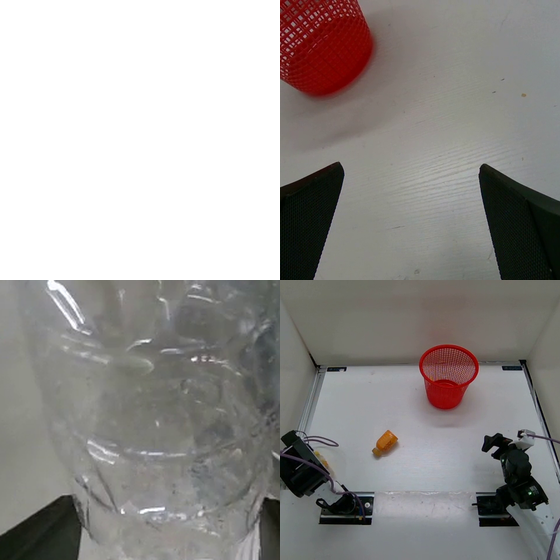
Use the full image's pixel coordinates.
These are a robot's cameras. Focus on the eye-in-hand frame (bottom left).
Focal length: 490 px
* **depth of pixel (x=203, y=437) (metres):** 0.111
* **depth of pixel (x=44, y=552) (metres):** 0.114
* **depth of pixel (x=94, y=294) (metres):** 0.100
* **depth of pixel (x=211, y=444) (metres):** 0.113
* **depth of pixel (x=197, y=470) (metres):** 0.116
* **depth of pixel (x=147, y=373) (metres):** 0.105
